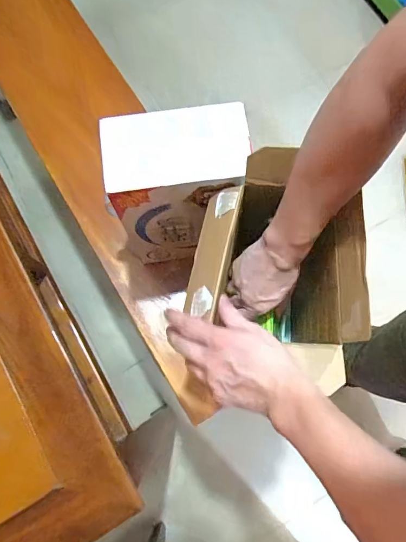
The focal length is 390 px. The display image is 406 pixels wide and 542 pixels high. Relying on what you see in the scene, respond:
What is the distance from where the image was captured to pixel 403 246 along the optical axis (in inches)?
56.81

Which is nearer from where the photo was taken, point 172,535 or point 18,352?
point 18,352

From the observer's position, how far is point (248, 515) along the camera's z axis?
1166 millimetres

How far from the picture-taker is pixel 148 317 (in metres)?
0.806

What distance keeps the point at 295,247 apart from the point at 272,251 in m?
0.030

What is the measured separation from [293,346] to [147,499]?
0.930 meters

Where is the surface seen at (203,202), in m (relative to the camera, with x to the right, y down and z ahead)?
(0.000, -0.102, 0.582)

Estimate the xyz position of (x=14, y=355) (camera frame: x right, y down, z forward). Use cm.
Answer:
(-24.0, 10.7, 50.7)

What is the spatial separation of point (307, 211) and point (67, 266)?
1243 millimetres

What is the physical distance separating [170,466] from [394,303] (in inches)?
38.89

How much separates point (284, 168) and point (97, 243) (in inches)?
20.09

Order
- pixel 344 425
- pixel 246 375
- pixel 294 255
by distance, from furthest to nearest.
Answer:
pixel 294 255 → pixel 246 375 → pixel 344 425

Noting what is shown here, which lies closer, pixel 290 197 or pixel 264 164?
pixel 290 197

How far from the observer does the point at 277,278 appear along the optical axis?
1.643ft

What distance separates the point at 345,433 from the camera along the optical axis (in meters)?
0.325

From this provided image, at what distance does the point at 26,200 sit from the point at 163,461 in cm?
103.2

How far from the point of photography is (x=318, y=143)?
0.376 metres

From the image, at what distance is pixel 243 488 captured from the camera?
1.181 metres

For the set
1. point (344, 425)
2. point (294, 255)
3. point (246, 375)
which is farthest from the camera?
point (294, 255)

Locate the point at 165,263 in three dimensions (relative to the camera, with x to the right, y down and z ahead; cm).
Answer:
(-7.9, -1.6, 82.4)

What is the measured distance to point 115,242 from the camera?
0.850 m

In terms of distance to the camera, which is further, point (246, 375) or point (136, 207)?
point (136, 207)

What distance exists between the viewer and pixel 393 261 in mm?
1465
